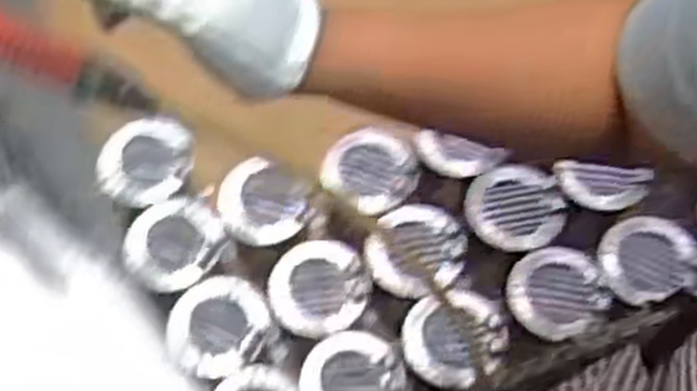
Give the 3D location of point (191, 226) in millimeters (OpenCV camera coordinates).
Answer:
(-152, 30, 943)

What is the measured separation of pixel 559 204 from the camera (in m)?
0.951

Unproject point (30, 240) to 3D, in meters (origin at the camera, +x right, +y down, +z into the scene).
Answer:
(-0.118, 0.017, 0.358)

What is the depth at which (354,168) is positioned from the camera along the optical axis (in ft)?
3.122

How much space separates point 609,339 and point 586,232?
19.6cm

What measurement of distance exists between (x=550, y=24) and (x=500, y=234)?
0.477m

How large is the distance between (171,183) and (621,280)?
441 millimetres

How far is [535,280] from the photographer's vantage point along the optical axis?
3.092ft

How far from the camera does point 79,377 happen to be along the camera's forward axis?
340mm

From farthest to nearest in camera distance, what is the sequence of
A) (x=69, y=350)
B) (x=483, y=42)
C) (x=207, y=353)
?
1. (x=207, y=353)
2. (x=483, y=42)
3. (x=69, y=350)

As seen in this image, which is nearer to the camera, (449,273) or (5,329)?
(5,329)

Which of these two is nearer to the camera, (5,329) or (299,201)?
(5,329)

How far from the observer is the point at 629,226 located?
3.146 ft

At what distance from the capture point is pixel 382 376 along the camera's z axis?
2.911ft

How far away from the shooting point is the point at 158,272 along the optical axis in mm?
921

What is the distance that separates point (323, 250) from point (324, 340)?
0.087 meters

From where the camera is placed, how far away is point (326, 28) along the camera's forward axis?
1.423ft

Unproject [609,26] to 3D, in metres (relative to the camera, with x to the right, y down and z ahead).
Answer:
(0.129, -0.084, 0.495)

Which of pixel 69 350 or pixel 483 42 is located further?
pixel 483 42

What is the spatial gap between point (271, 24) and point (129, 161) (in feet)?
1.900

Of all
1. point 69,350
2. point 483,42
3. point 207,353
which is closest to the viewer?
point 69,350

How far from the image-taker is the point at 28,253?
35.0 centimetres

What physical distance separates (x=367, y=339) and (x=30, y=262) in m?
0.580
